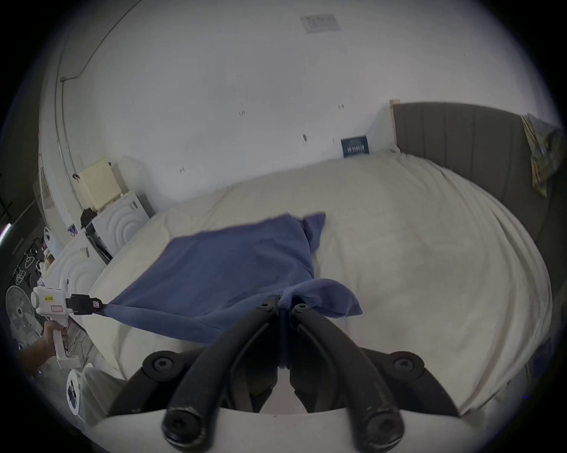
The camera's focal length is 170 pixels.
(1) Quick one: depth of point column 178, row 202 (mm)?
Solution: Measured from the camera, point column 178, row 202 is 1345 millimetres away.
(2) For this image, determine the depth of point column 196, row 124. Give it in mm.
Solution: The depth of point column 196, row 124 is 946 millimetres.
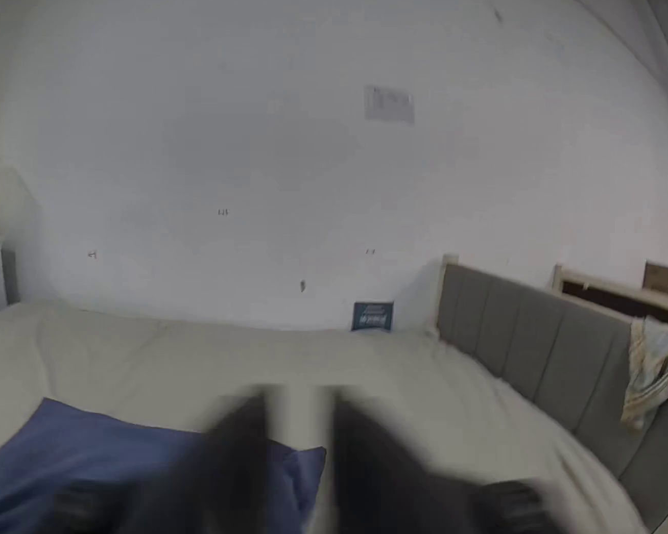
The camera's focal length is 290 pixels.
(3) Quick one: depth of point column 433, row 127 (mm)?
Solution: Measured from the camera, point column 433, row 127 is 1168 millimetres away.
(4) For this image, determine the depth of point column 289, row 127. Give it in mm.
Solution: The depth of point column 289, row 127 is 1078 millimetres.
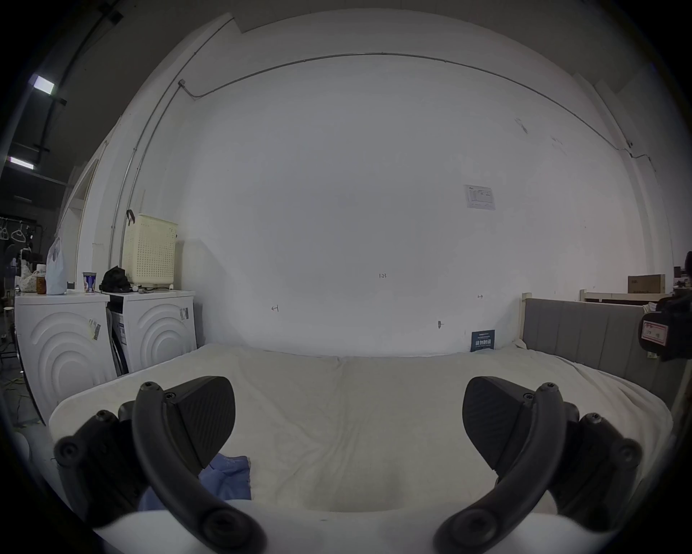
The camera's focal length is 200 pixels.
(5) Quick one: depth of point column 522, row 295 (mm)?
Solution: Measured from the camera, point column 522, row 295 is 1002 millimetres away.
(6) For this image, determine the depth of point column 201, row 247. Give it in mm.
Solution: The depth of point column 201, row 247 is 1288 millimetres.
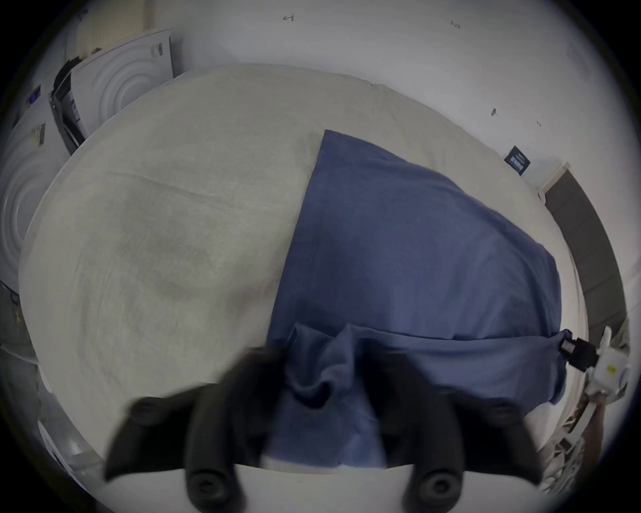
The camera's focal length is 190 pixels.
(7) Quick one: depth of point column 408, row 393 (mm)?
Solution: Measured from the camera, point column 408, row 393 is 61 millimetres away.
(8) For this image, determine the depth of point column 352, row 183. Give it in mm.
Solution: The depth of point column 352, row 183 is 187 millimetres.
